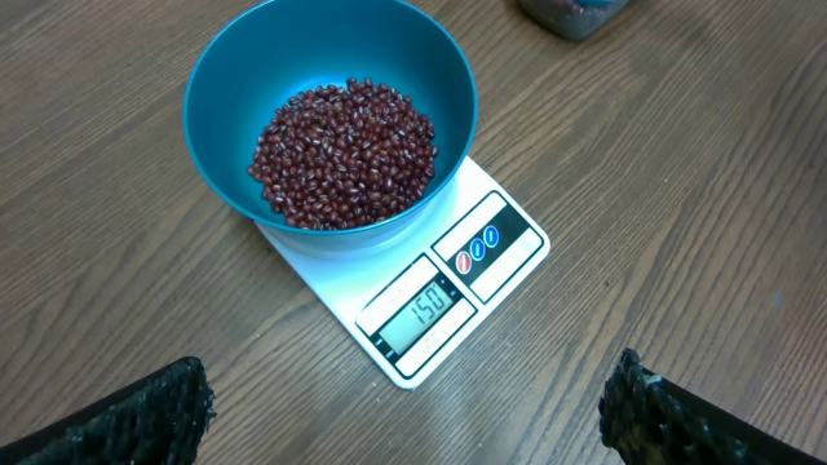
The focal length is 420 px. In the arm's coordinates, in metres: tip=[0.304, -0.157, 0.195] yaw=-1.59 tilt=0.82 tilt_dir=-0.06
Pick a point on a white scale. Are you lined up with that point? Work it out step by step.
White scale: pixel (411, 284)
Where the gripper would land, going straight down: (402, 389)
Error right in the image ≈ 0.006 m
Error up in the image ≈ 0.068 m
Image right, in the arm's axes = (cos(yaw), sin(yaw)) = (cos(-1.59), sin(-1.59)) = (-0.019, -1.000)
Image up, in the arm's axes = (-sin(yaw), cos(yaw)) = (1.000, -0.019)
Move = error right · image right + error up · image up = 0.006 · (-0.019, -1.000) + 0.068 · (1.000, -0.019) = (0.068, -0.007) m
Target = tip + move = (0.304, -0.157) + (0.068, -0.007) = (0.372, -0.164) m
Length of the move = √(0.068² + (-0.007)²) = 0.068 m
Lined up (within 0.02 m)? 0.068 ≥ 0.02, so no
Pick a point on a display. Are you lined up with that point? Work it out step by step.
Display: pixel (427, 308)
Where the gripper would land, going straight down: (402, 389)
Error right in the image ≈ 0.016 m
Error up in the image ≈ 0.052 m
Image right, in the arm's axes = (cos(yaw), sin(yaw)) = (cos(-1.59), sin(-1.59)) = (-0.019, -1.000)
Image up, in the arm's axes = (-sin(yaw), cos(yaw)) = (1.000, -0.019)
Move = error right · image right + error up · image up = 0.016 · (-0.019, -1.000) + 0.052 · (1.000, -0.019) = (0.052, -0.017) m
Target = tip + move = (0.304, -0.157) + (0.052, -0.017) = (0.356, -0.174) m
Length of the move = √(0.052² + (-0.017)²) = 0.055 m
Lined up (within 0.02 m)? 0.055 ≥ 0.02, so no
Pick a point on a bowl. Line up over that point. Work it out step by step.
Bowl: pixel (300, 44)
Where the gripper would land, going straight down: (402, 389)
Error right in the image ≈ -0.074 m
Error up in the image ≈ 0.223 m
Image right, in the arm's axes = (cos(yaw), sin(yaw)) = (cos(-1.59), sin(-1.59)) = (-0.019, -1.000)
Image up, in the arm's axes = (-sin(yaw), cos(yaw)) = (1.000, -0.019)
Move = error right · image right + error up · image up = -0.074 · (-0.019, -1.000) + 0.223 · (1.000, -0.019) = (0.224, 0.070) m
Target = tip + move = (0.304, -0.157) + (0.224, 0.070) = (0.528, -0.087) m
Length of the move = √(0.224² + 0.070²) = 0.235 m
Already lined up (within 0.02 m)? 0.235 ≥ 0.02, so no
